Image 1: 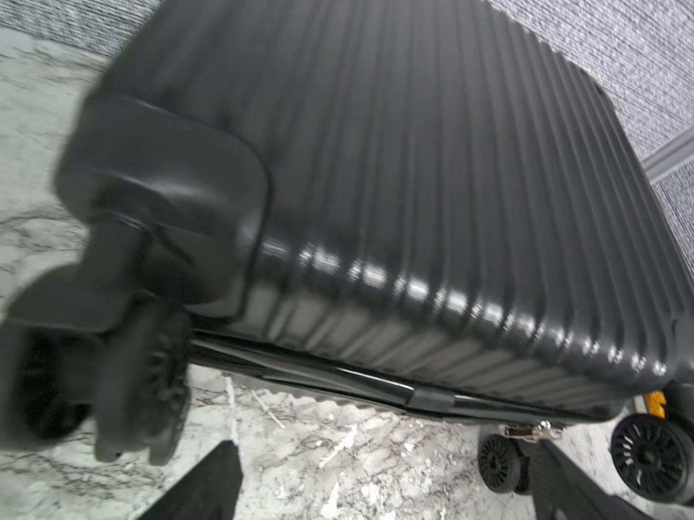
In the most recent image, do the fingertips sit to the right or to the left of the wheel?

Left

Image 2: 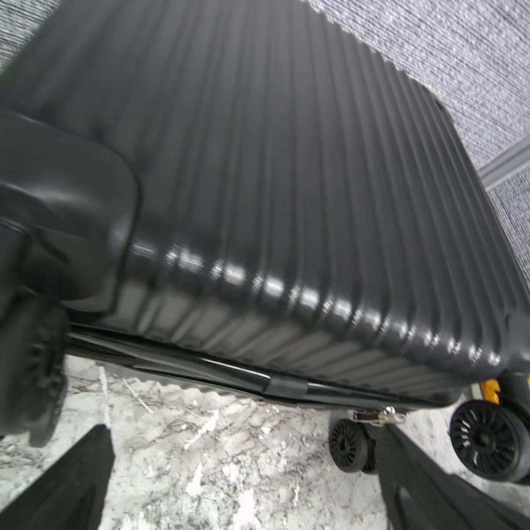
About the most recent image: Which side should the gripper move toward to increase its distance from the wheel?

Left

